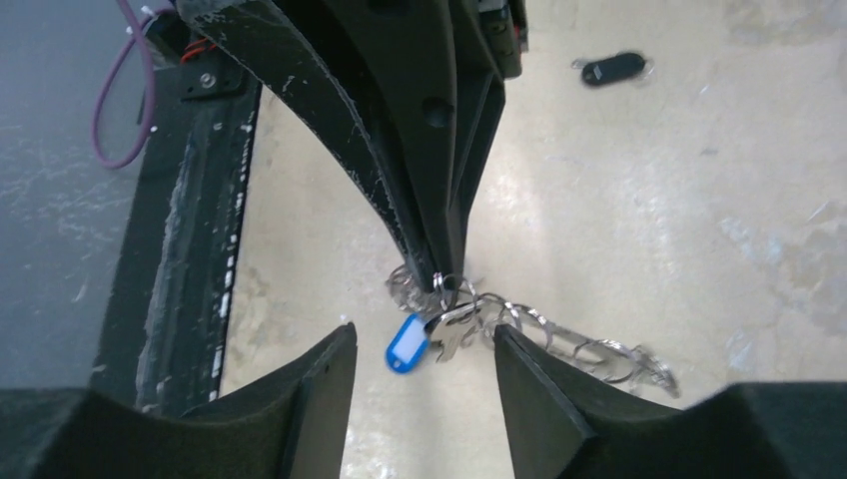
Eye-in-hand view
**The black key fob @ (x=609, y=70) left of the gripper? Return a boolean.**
False

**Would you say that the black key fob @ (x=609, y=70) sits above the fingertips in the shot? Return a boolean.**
True.

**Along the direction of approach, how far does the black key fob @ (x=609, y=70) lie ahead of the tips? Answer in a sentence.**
The axial distance from the jaws to the black key fob @ (x=609, y=70) is 25 cm.

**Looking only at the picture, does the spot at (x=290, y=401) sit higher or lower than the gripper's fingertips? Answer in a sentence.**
The spot at (x=290, y=401) is lower in the picture.

